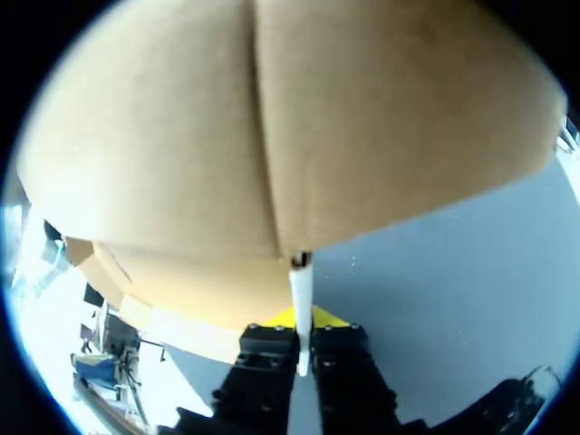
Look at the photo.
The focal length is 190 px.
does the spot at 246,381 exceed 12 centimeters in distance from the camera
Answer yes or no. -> No
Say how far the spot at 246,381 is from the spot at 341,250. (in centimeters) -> I'd say 18.3 centimeters.
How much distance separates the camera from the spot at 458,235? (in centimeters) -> I'd say 15.5 centimeters.
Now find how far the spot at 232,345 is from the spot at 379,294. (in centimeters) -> 14.8 centimeters
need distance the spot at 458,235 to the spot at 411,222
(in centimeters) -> Just about 5.9 centimeters.
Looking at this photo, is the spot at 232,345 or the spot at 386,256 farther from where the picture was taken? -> The farther one is the spot at 386,256.
